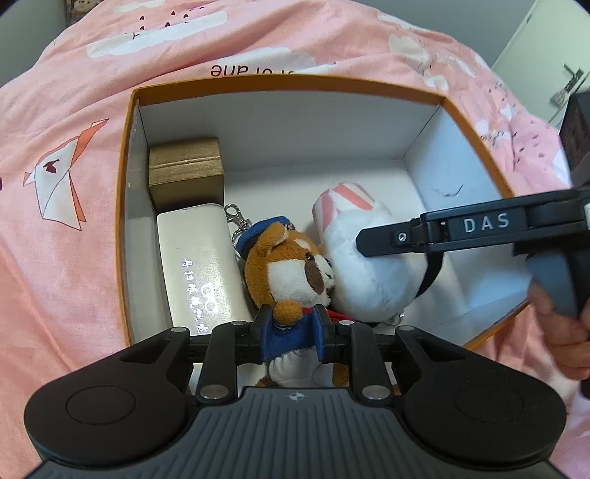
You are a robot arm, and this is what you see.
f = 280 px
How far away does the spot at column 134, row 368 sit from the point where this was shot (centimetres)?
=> 6.3
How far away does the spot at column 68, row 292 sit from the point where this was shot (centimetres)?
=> 15.6
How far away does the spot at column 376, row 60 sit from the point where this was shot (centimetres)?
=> 34.3
